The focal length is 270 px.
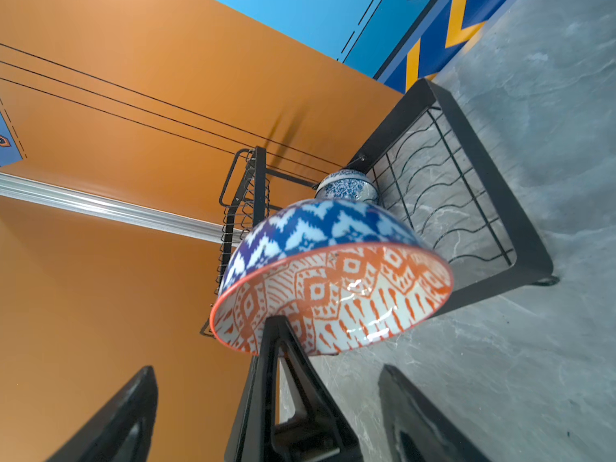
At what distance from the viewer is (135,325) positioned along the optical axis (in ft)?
2.228

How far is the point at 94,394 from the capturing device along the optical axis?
0.581 meters

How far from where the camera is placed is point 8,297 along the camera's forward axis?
21.89 inches

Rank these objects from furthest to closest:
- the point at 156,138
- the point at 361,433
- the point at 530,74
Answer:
the point at 156,138, the point at 361,433, the point at 530,74

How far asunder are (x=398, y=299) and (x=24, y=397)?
0.807m

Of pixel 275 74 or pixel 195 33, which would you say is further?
pixel 275 74

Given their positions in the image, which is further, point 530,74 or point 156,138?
point 156,138

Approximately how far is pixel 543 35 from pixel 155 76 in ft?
1.854

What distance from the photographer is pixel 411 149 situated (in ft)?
1.548

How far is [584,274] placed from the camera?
0.946 ft

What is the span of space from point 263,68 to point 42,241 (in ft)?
2.349

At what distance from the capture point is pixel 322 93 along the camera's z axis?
527mm

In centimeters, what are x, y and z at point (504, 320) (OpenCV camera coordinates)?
(20.7, 9.0, 33.3)

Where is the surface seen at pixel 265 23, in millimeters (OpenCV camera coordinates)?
(-69, -306, 417)

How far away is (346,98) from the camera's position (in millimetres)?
543

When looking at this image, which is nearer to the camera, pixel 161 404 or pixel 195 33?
pixel 195 33

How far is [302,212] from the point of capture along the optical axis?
0.370ft

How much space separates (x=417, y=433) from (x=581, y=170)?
0.341 metres

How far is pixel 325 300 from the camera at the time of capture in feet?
0.628

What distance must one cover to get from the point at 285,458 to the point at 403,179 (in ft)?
1.373

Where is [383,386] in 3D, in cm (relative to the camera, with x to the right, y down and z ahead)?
(2.5, 4.9, 9.9)

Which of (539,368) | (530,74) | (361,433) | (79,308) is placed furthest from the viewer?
(79,308)
